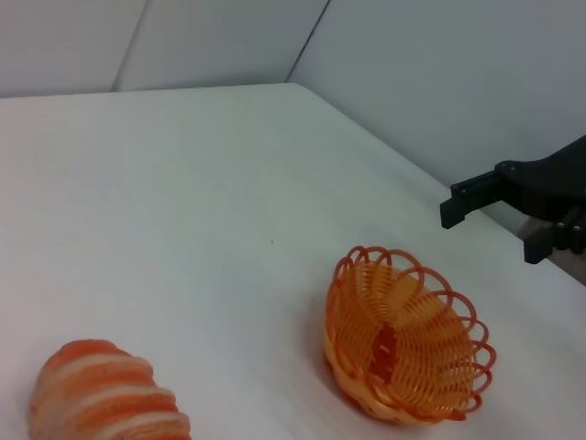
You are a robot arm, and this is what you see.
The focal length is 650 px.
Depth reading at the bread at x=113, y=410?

The distance from the camera to the bread at x=113, y=410 is 10.8 in.

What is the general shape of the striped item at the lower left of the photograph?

Rounded and dome-like

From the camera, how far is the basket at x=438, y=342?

Along the camera's viewing axis, the basket at x=438, y=342 is 19.6 in out.

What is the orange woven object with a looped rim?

A basket

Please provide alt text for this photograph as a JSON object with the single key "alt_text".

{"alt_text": "An orange woven basket and a striped orange-and-white object on a white table, with part of a black gripper at the right edge."}

